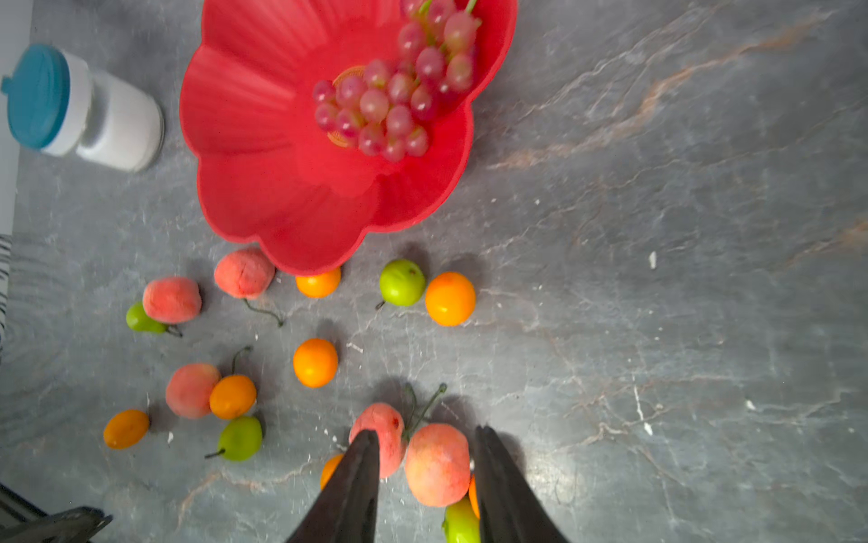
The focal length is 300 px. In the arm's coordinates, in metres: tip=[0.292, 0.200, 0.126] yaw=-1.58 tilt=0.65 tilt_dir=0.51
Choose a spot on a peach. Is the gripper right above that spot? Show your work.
Peach: pixel (437, 465)
Where the gripper would land: (482, 364)
Gap right in the image ≈ -0.022 m
Gap up in the image ≈ -0.048 m
Image right, in the arm's axes = (cos(yaw), sin(yaw)) = (cos(-1.58), sin(-1.58)) = (-0.009, -1.000)
Image up, in the arm's axes = (-sin(yaw), cos(yaw)) = (1.000, -0.009)
Move = gap right × image right + gap up × image up = -0.022 × (-0.009, -1.000) + (-0.048) × (1.000, -0.009) = (-0.048, 0.022) m
New position = tip + move = (0.292, 0.200) + (-0.048, 0.022) = (0.244, 0.222) m
Distance to move = √((-0.048)² + 0.022²) = 0.053 m
Lined up (within 0.02 m)? 0.053 ≥ 0.02, so no
